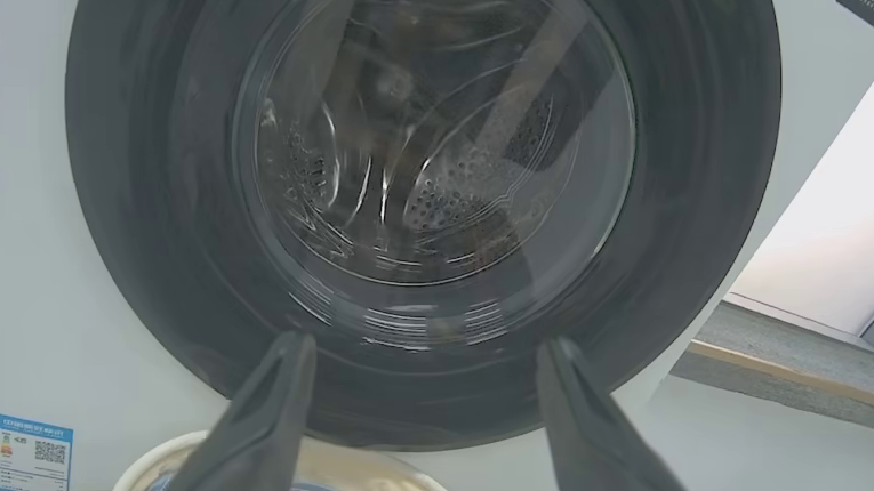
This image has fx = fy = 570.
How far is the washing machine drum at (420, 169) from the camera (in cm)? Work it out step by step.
True size ~ 48.1 cm
Edge pixels: (72, 169), (768, 169)
Size in the image = 768 - 72 = 696 px
Distance from the camera = focal length * true size / size in the image = 570 * 48.1 / 696 = 39.4 cm
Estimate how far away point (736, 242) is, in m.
0.437
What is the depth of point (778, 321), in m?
1.782
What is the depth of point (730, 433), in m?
1.326
